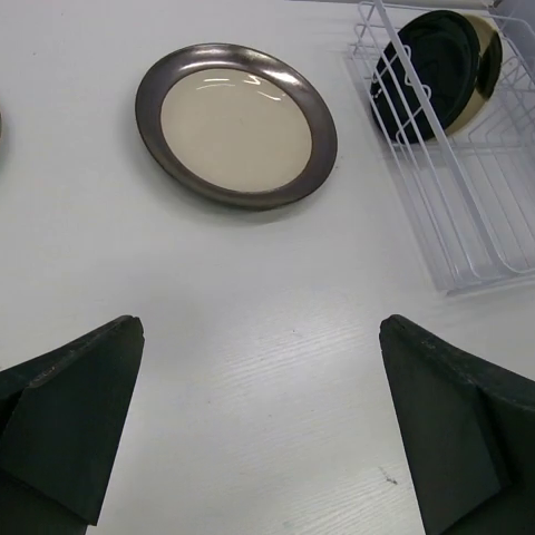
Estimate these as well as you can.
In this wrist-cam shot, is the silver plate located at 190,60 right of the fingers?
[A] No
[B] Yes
[A] No
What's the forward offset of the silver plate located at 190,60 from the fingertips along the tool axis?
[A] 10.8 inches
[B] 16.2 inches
[B] 16.2 inches
